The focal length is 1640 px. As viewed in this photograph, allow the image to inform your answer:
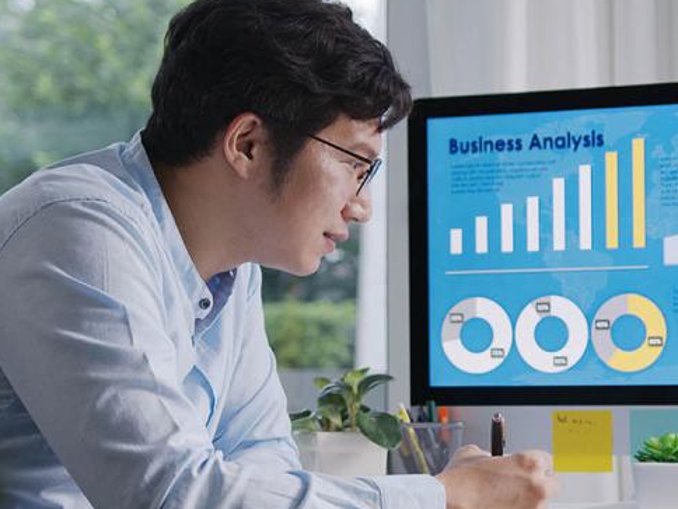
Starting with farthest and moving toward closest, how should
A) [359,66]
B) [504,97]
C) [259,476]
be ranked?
[504,97] > [359,66] > [259,476]

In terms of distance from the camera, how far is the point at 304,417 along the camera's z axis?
211cm

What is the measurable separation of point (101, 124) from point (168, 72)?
140 cm

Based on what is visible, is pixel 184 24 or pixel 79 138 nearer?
pixel 184 24

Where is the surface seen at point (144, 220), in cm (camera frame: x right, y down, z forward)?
(-19, -3, 161)

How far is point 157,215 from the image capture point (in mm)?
1731

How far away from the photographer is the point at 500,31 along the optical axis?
8.99 ft

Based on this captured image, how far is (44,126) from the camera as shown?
3186mm

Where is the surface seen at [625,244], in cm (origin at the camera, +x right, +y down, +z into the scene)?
(36, -1, 206)

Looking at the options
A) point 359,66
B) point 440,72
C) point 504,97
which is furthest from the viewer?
point 440,72

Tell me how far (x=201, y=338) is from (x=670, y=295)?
599mm

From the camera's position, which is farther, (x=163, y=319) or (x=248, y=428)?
(x=248, y=428)

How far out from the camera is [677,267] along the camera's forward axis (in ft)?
6.66

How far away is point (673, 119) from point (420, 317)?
0.41 meters

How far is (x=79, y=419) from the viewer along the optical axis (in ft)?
4.65

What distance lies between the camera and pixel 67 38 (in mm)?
3175

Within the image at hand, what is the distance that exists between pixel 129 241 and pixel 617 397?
30.3 inches

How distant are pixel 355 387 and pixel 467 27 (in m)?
0.94

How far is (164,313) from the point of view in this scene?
1622 millimetres

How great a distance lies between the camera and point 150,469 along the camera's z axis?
1.38m

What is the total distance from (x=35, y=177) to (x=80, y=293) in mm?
195

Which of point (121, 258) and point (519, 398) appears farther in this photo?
point (519, 398)

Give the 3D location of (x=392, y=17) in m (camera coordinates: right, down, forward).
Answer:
(0.10, -0.43, 2.97)
